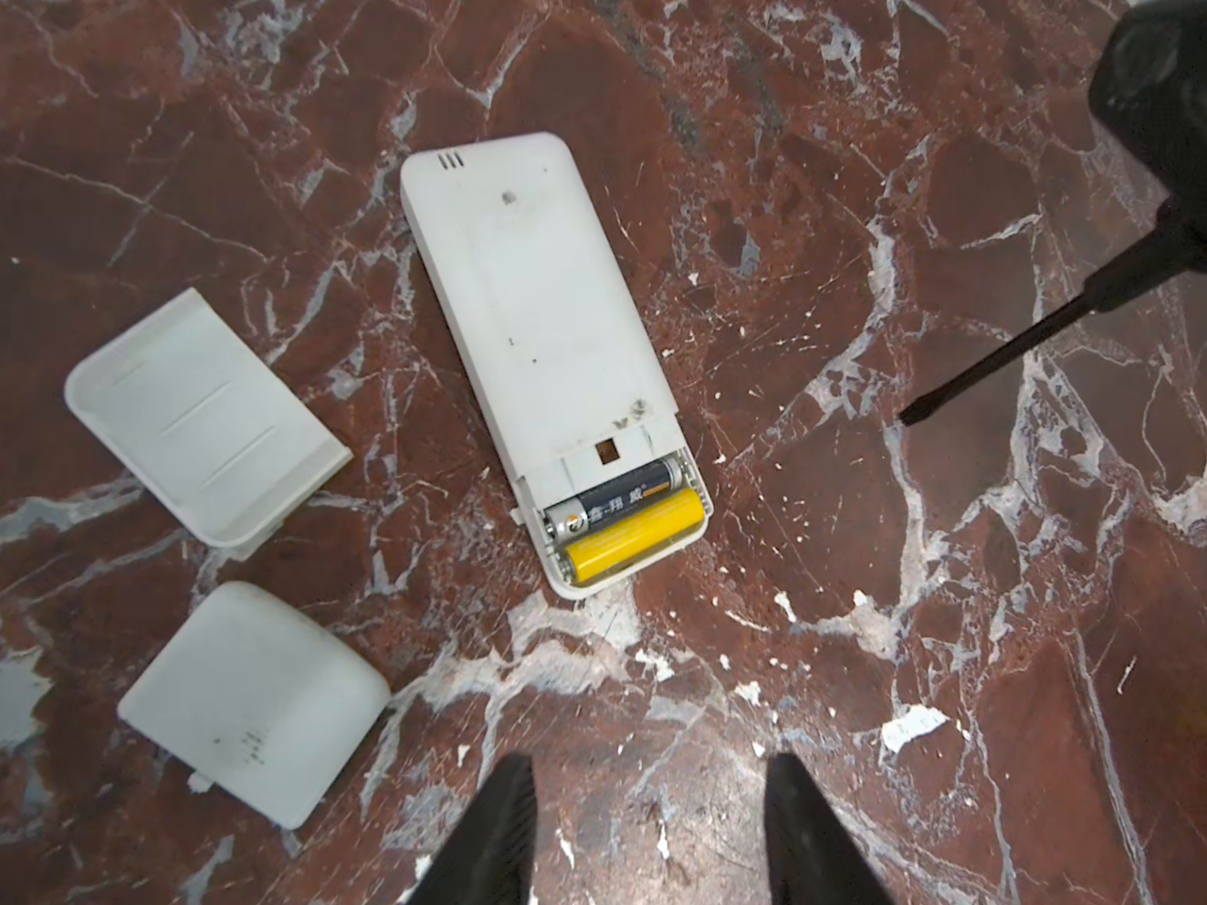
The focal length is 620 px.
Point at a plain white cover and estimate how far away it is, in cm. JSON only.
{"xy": [252, 702], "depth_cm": 14.6}
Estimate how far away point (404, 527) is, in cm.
17.0
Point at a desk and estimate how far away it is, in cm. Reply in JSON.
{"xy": [869, 85], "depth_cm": 27.2}
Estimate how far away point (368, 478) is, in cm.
17.0
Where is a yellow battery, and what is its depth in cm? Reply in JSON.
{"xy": [637, 538], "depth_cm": 17.8}
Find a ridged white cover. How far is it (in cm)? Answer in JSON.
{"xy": [205, 426], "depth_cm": 15.5}
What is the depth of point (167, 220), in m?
0.17
